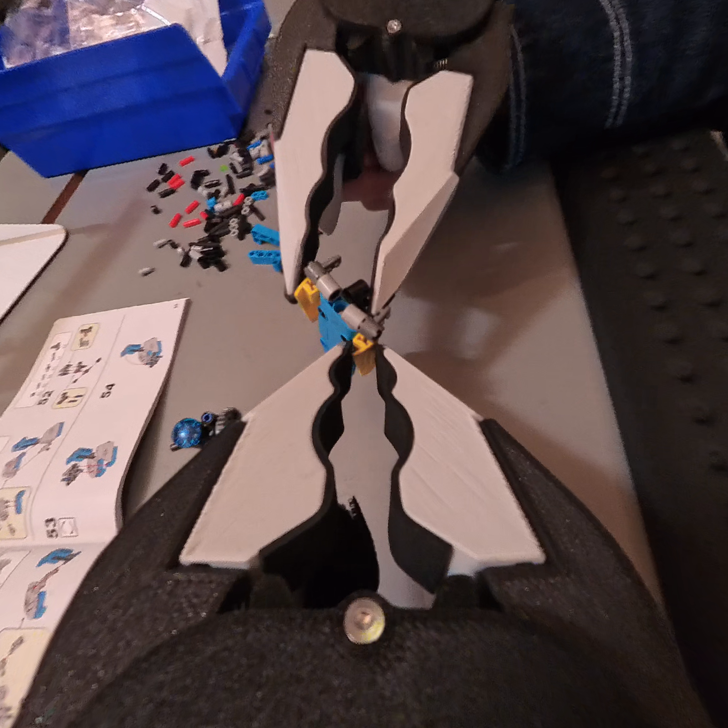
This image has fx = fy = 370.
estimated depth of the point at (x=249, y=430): 9.1 cm.
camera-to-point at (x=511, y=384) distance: 21.1 cm.
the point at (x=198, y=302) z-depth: 30.2 cm.
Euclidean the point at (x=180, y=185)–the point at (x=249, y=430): 40.1 cm.
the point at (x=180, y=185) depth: 39.7 cm.
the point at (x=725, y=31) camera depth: 21.6 cm.
